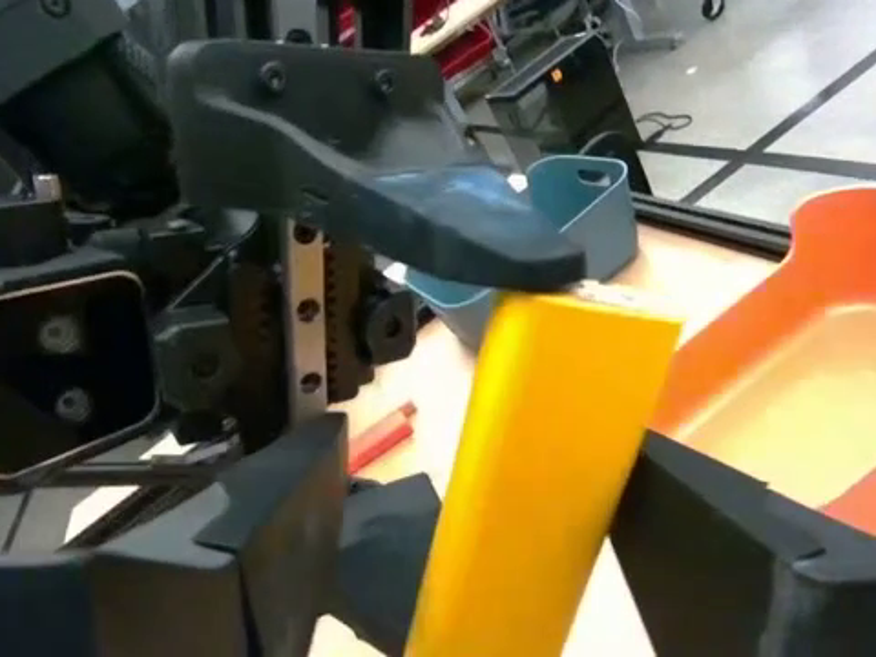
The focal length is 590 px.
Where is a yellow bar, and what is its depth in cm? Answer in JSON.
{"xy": [575, 353], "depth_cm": 7.6}
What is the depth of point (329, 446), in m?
0.087
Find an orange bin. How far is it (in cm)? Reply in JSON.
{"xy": [831, 393], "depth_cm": 33.2}
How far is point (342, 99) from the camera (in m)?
0.122
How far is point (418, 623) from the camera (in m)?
0.095
